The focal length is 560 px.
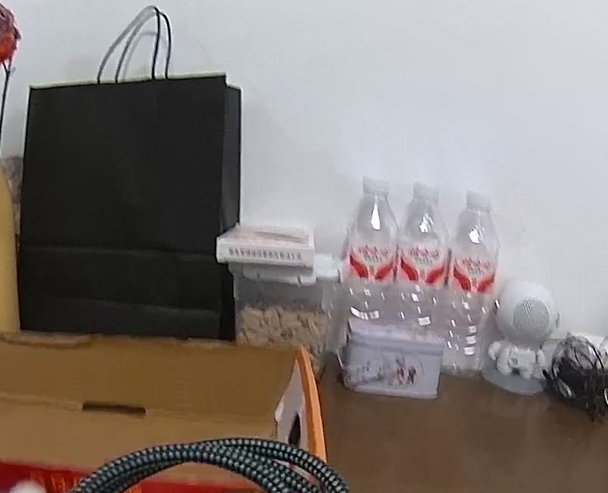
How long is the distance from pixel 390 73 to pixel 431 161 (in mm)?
122

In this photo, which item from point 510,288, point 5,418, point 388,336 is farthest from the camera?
point 510,288

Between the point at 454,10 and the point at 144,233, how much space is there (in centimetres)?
49.1

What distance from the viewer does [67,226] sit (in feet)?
2.047

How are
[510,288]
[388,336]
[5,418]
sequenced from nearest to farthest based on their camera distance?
[5,418] < [388,336] < [510,288]

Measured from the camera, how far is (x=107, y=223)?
2.034ft

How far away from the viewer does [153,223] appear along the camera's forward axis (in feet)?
2.015

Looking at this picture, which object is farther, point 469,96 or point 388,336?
point 469,96

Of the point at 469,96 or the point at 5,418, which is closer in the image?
the point at 5,418

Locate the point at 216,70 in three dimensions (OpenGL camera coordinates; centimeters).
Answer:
(-10.3, 23.4, -70.6)

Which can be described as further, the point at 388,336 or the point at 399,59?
the point at 399,59

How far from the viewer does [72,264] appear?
623 mm

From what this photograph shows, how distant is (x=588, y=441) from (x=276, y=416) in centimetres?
34.0

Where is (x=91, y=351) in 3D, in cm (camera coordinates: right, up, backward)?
(-18.5, -8.8, -46.0)

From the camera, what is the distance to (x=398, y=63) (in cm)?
69.4

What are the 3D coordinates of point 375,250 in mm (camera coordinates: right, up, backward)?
(85, -3, -669)

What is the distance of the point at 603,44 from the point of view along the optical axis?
2.209ft

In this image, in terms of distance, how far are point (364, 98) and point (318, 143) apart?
84mm

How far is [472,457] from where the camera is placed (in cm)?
45.7

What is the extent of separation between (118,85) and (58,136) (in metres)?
0.094

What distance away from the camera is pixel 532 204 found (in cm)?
70.1

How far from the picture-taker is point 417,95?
0.697m

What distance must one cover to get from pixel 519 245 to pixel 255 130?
36.8 centimetres
